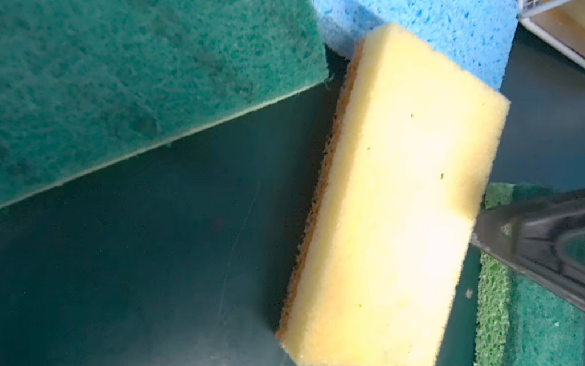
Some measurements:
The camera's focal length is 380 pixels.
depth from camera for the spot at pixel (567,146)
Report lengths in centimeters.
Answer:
Close to 25.0 centimeters.
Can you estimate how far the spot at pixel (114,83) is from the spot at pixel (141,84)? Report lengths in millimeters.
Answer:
I'd say 7 millimeters.
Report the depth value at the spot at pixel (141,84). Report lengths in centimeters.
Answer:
10.4 centimeters, roughly.
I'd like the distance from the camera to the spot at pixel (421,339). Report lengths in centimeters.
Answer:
Around 14.9 centimeters.
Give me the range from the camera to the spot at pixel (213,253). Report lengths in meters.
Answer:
The depth is 0.132 meters.
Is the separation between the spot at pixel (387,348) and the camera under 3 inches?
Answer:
No.
